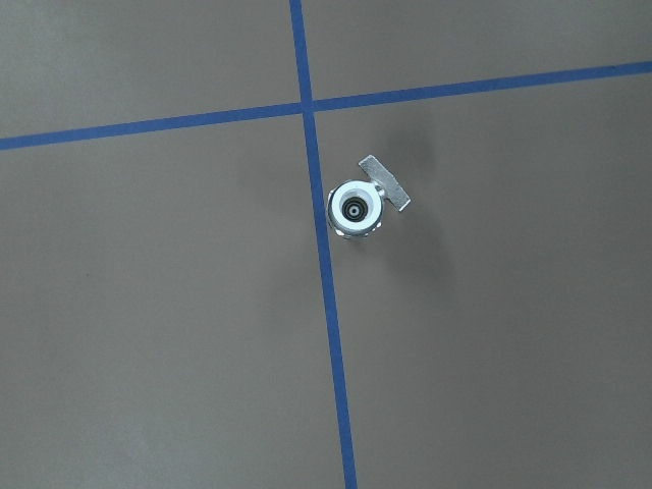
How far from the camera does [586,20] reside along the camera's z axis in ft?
1.349

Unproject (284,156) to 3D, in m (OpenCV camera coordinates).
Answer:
(-0.036, -0.079, 0.413)

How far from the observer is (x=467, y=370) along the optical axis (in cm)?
41.0

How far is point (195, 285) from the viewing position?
0.413 m

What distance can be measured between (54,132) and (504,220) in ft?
1.317

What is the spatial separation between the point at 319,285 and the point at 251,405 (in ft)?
0.395

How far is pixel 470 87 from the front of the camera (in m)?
0.411

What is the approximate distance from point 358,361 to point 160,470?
197 millimetres

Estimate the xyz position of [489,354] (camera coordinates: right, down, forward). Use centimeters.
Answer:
(14.1, 9.3, 41.0)

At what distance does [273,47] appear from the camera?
414 mm

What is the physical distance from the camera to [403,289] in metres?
0.411

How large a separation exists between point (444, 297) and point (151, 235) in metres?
0.261

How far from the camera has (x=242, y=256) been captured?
0.413m

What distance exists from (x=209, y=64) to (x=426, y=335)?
30.3 cm

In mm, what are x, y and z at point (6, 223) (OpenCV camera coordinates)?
(-281, -20, 415)

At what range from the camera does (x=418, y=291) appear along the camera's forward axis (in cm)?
41.1

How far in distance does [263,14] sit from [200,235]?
0.201 m

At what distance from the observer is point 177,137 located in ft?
1.358
